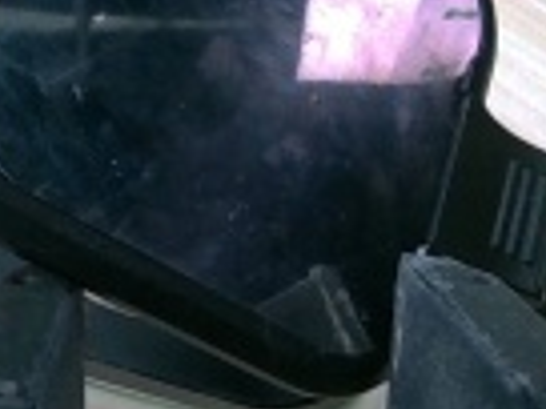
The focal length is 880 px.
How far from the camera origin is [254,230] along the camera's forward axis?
0.14 m

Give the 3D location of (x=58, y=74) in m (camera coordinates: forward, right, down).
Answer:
(0.124, -0.031, -0.019)

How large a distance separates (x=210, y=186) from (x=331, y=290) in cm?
2.6

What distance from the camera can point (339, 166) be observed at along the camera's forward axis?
14.6 cm

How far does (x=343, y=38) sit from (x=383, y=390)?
9.3 cm

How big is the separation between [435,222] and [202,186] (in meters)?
0.04

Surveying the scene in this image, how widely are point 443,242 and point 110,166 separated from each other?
0.06 meters

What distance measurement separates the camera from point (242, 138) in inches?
5.43

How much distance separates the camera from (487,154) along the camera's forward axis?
0.16 m

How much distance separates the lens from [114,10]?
0.427 feet

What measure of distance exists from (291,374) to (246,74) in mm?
48

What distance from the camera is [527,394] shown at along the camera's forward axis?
7.4cm

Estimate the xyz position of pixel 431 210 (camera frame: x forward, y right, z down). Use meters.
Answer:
(0.151, 0.026, 0.001)

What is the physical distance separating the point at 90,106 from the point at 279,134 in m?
0.03

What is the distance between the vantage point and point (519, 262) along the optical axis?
0.15 m

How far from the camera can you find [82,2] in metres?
0.13

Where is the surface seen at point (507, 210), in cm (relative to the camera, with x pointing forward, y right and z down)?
(15.9, 4.1, 0.1)

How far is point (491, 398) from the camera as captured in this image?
7.9 cm
